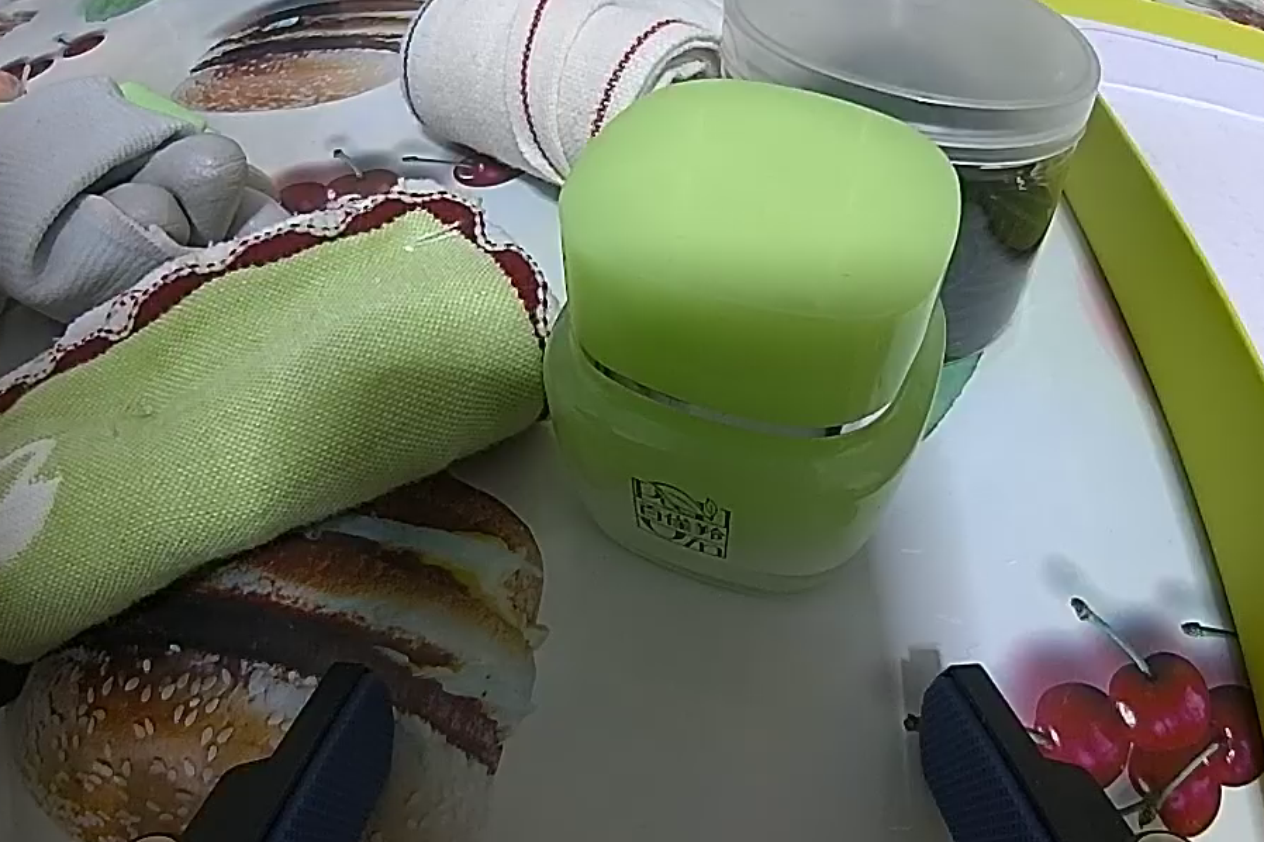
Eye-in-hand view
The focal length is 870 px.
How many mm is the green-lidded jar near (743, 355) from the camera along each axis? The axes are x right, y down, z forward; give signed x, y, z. (10, -11, 91)
